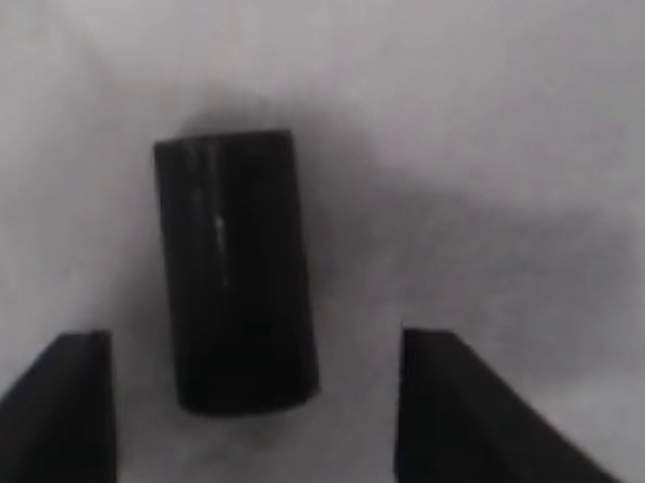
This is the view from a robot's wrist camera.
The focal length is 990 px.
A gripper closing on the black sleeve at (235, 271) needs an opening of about 1.7 cm.
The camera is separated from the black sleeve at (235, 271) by 11.1 cm.
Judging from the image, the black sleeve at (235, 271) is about 3.2 cm long.
